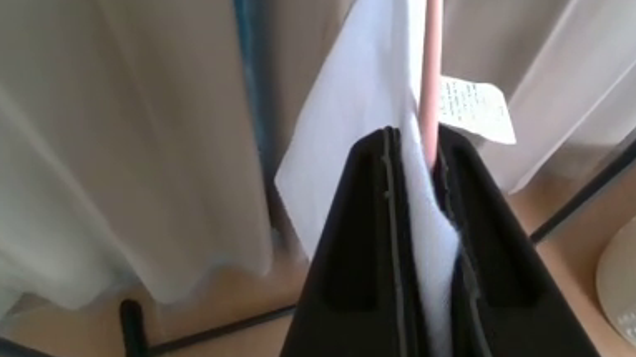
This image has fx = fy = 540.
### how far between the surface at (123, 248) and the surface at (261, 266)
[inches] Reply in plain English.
Close to 15.0 inches.

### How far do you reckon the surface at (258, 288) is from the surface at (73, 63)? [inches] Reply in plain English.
Best guess: 31.8 inches.

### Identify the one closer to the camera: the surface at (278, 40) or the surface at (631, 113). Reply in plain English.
It looks like the surface at (278, 40) is nearer.

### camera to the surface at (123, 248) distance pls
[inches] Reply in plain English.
Close to 36.8 inches.

